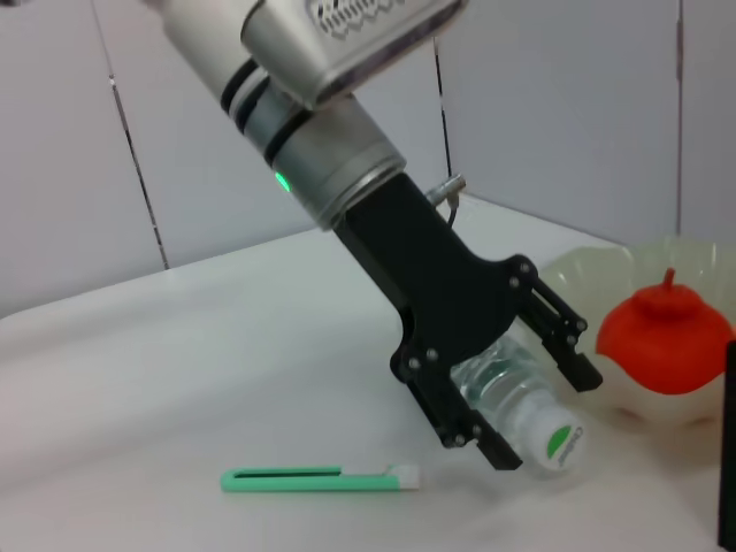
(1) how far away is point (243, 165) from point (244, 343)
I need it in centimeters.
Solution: The distance separating point (244, 343) and point (243, 165) is roughly 31.9 cm.
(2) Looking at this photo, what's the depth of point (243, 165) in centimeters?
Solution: The photo places point (243, 165) at a depth of 87.6 cm.
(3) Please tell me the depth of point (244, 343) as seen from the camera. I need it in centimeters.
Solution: In camera coordinates, point (244, 343) has a depth of 63.3 cm.
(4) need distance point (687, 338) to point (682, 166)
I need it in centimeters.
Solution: The distance from point (687, 338) to point (682, 166) is 24.2 cm.
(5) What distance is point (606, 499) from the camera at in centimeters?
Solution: Measured from the camera, point (606, 499) is 37.9 cm away.
